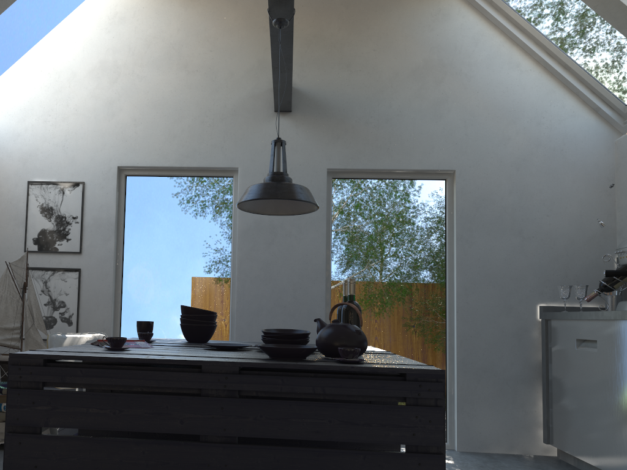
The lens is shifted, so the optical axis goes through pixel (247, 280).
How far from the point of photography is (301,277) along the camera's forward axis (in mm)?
4147

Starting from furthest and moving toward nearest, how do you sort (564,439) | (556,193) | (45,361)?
1. (556,193)
2. (564,439)
3. (45,361)

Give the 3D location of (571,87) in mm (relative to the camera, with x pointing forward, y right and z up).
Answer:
(4078, 2484, 1469)

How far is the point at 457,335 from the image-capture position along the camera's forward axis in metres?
4.04

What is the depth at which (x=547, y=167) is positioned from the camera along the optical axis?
407 cm

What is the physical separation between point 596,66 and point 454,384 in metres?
2.54

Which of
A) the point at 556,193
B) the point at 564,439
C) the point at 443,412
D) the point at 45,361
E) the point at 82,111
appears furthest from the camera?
the point at 82,111

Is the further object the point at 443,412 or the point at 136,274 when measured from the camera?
the point at 136,274

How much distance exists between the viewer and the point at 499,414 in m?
3.97

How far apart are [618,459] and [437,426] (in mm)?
2052

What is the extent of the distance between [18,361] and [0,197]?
2920 millimetres

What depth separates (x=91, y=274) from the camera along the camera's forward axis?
4.27 m

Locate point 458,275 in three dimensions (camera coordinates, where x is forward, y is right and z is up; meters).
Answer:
(4.06, 1.60, 0.04)

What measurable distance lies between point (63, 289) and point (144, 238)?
29.9 inches

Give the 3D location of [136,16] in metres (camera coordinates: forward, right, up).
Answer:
(4.39, -0.88, 2.17)

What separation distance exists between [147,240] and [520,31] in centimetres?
333

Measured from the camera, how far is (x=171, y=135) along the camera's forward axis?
14.1 feet

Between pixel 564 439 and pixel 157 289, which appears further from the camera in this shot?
pixel 157 289

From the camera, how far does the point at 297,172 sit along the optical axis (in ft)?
13.8

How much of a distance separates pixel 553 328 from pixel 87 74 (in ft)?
13.3

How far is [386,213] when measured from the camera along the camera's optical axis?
4210 millimetres

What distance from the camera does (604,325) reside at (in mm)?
3215

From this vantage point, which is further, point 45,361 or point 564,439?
point 564,439
